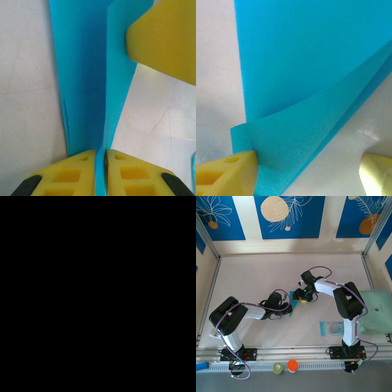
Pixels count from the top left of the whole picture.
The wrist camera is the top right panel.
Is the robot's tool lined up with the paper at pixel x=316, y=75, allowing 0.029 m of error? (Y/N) N
